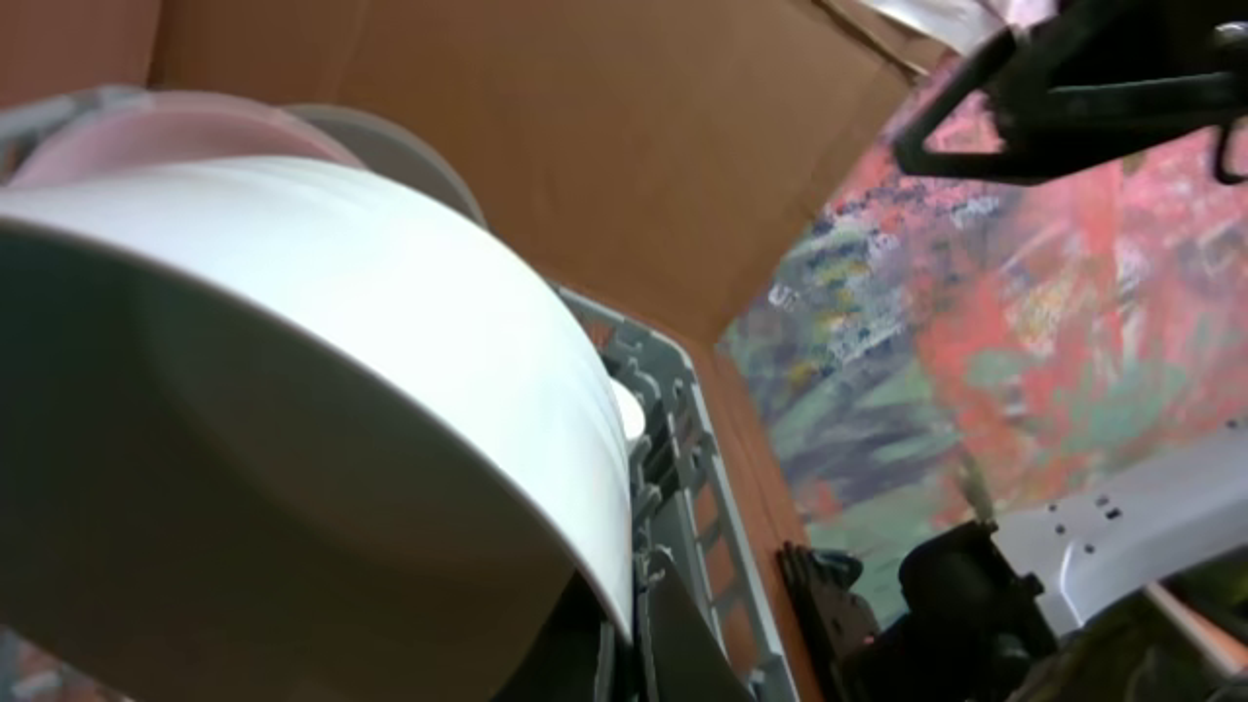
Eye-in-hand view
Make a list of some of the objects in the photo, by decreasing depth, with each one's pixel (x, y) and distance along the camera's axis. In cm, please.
gray plastic dish rack: [683, 504]; 47.7 cm
pink bowl: [156, 127]; 28.4 cm

